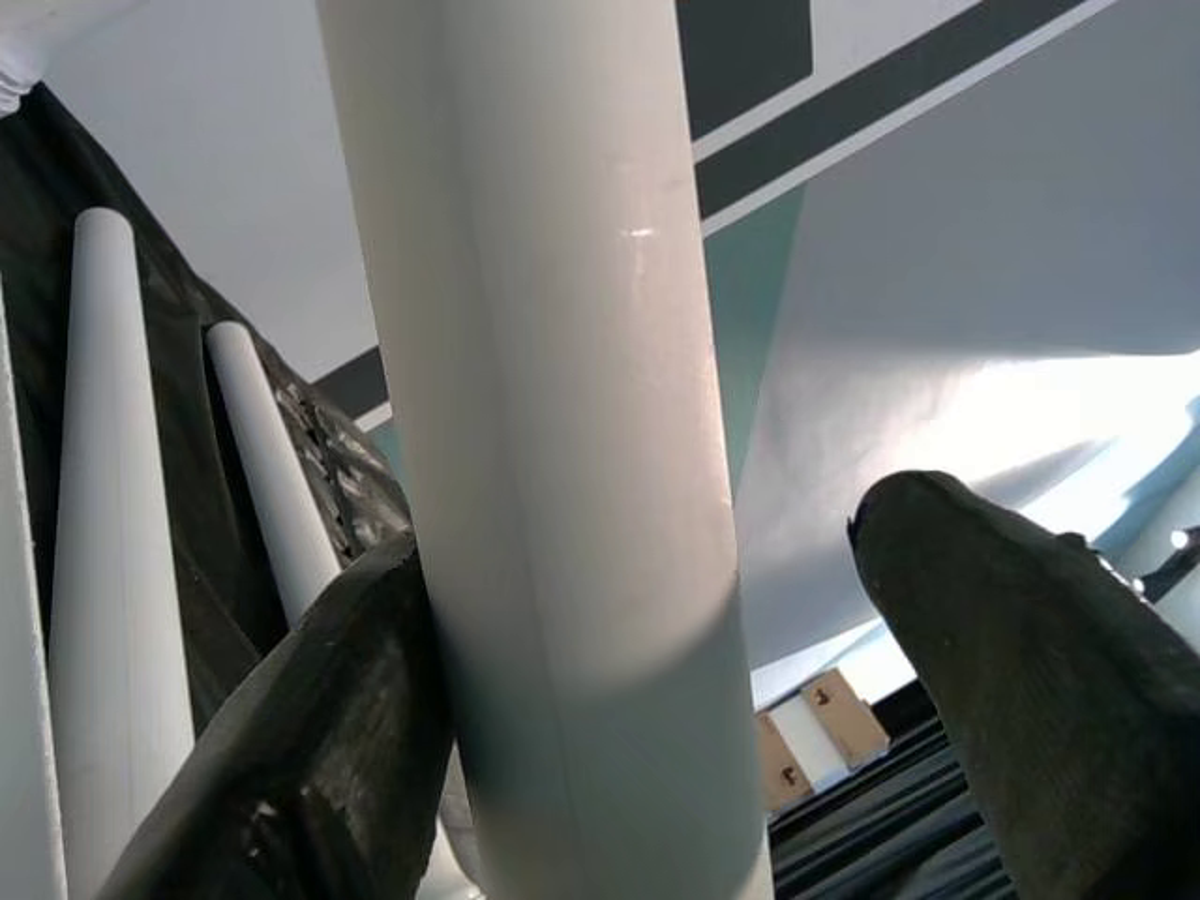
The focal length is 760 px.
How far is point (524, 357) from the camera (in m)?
0.07
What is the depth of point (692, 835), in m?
0.08
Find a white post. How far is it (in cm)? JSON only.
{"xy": [514, 130], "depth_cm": 6.5}
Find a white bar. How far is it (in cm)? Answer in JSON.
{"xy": [119, 674], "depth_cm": 21.5}
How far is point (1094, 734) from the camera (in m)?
0.06
